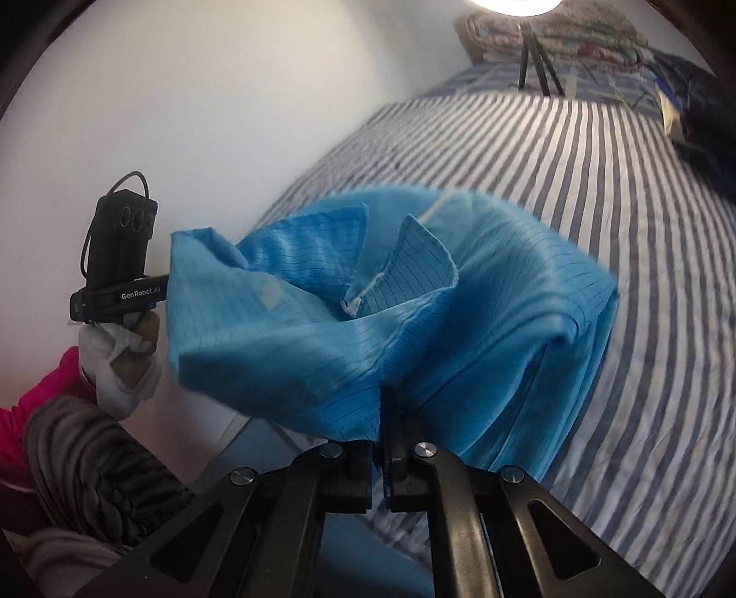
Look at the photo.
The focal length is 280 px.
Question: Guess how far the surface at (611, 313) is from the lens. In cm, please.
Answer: Somewhere near 16.4 centimetres.

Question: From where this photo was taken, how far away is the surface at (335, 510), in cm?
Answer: Approximately 7.1 centimetres.

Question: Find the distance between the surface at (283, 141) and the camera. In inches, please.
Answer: Approximately 19.1 inches.

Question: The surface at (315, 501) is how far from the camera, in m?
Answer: That's 0.061 metres.

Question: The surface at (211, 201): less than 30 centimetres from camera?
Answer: no

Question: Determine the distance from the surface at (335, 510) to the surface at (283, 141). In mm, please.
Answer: 613 millimetres

